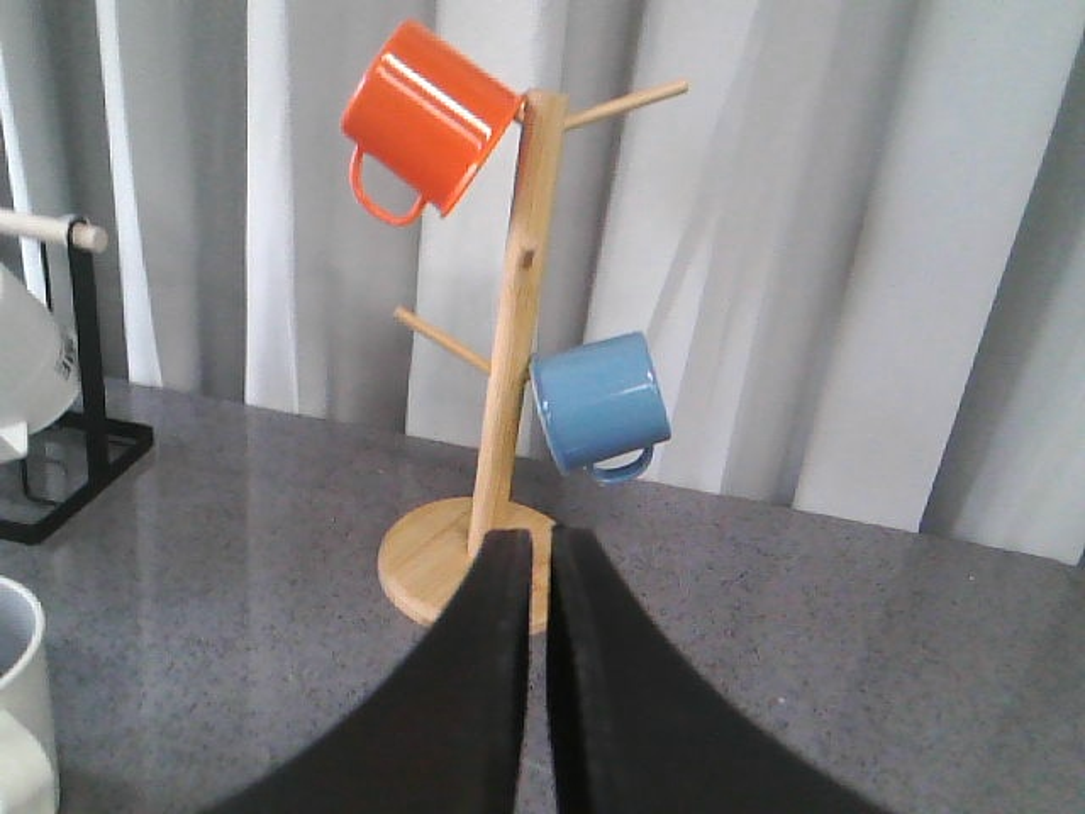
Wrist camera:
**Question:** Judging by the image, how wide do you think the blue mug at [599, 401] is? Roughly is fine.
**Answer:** 0.07 m wide.

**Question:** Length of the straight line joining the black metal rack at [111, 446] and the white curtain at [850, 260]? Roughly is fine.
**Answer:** approx 0.54 m

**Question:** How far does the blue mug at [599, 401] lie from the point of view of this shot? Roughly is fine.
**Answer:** Maybe 0.46 m.

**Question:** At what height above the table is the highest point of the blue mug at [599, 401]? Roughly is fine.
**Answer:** Its top is 0.16 m up.

